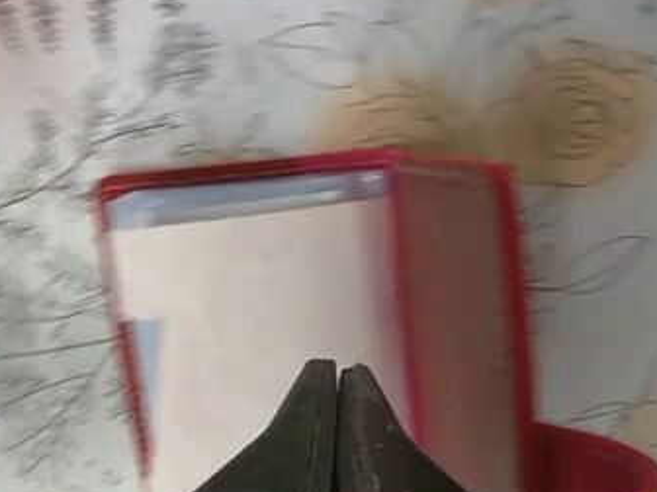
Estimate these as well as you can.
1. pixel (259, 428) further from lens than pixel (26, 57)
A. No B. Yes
A
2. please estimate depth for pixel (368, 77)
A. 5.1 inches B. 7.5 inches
B
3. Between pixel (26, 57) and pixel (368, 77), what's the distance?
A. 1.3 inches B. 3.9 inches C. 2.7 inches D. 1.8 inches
B
